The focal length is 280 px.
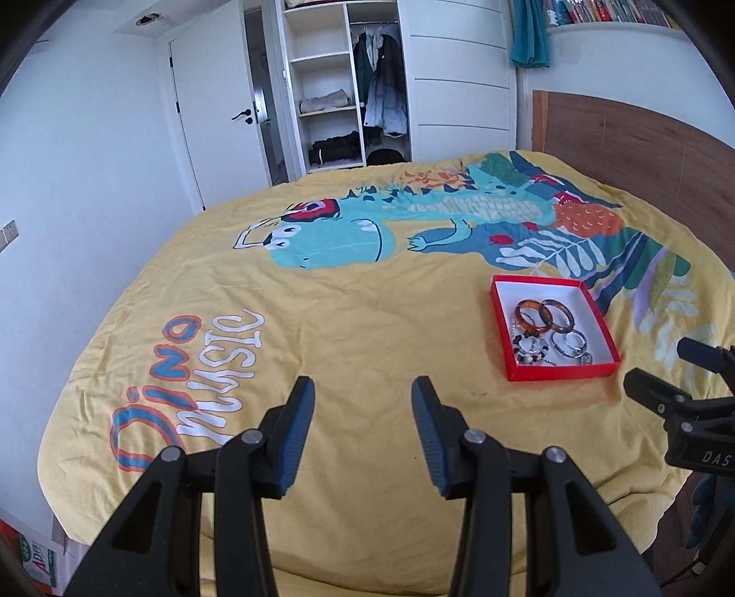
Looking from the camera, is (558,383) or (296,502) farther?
(558,383)

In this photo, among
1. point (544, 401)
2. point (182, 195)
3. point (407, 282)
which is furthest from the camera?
point (182, 195)

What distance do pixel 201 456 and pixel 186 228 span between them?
4.292ft

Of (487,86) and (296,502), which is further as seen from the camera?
(487,86)

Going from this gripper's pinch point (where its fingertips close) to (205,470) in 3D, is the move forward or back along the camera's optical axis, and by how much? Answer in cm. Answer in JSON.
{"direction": "back", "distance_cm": 6.6}

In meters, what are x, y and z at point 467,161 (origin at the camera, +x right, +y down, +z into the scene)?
(0.504, -0.720, 1.170)

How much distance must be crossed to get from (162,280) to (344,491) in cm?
77.9

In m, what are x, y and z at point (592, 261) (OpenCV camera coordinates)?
(0.566, -0.119, 0.520)

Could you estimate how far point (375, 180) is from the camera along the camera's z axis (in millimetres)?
1082

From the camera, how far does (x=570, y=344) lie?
1.256 ft

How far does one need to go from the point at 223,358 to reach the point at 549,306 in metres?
0.598

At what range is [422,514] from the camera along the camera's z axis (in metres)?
0.237

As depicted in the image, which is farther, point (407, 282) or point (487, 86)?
point (487, 86)

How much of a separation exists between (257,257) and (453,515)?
2.250 ft

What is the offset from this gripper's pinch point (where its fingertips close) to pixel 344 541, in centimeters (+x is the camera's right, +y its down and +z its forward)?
(-2.0, 20.7, 8.9)

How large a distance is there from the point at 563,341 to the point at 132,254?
2184mm

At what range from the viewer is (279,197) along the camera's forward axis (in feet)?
3.578

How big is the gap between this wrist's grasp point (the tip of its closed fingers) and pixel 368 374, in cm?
27.8

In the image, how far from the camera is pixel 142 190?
1.439m

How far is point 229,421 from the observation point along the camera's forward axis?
339mm

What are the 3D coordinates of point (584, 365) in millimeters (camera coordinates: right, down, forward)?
(321, 81, 313)

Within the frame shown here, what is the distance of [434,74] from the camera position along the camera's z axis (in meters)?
1.170

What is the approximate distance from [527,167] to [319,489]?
4.174 ft

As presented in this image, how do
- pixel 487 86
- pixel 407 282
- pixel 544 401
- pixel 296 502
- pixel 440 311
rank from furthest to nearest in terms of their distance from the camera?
pixel 487 86
pixel 407 282
pixel 440 311
pixel 544 401
pixel 296 502

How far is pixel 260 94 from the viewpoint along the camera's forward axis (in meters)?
1.440

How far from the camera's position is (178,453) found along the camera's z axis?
6.4cm

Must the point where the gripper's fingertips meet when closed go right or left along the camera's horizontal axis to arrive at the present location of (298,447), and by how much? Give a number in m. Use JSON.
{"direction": "left", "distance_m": 0.022}
